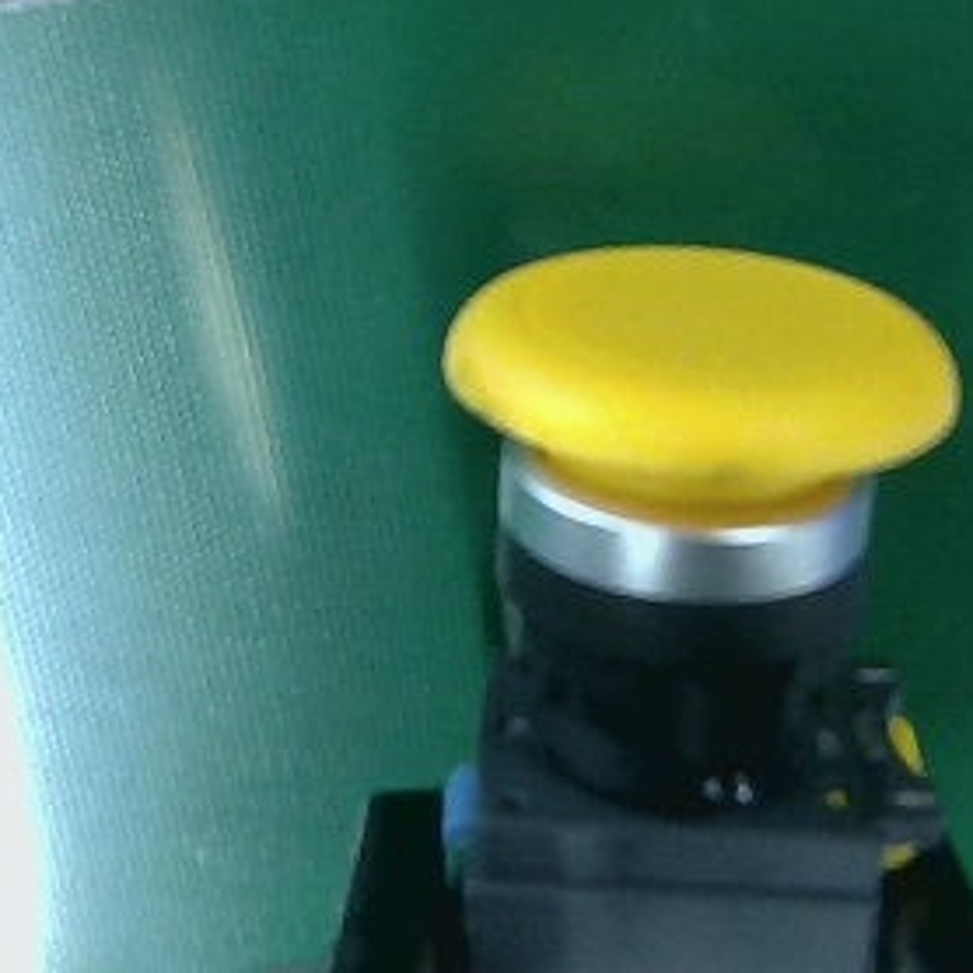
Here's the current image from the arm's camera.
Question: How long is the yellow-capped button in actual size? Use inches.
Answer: Roughly 1.6 inches.

